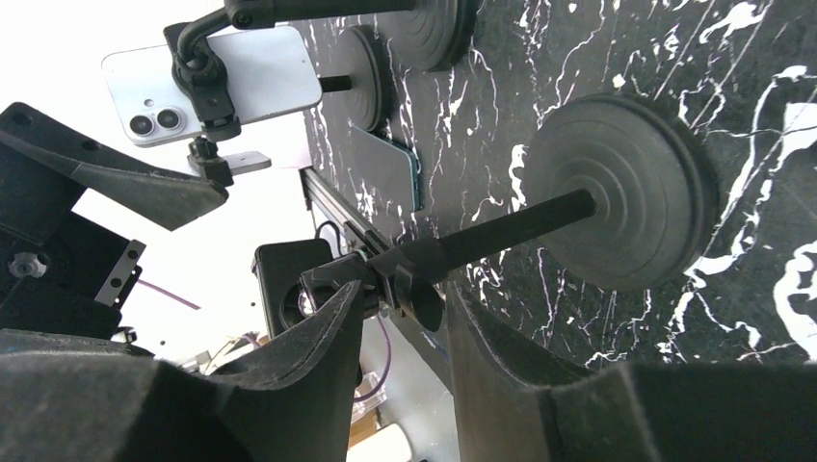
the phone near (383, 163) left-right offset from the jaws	Left 2.9cm
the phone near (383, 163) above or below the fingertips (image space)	Above
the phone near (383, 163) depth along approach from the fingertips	30.1cm
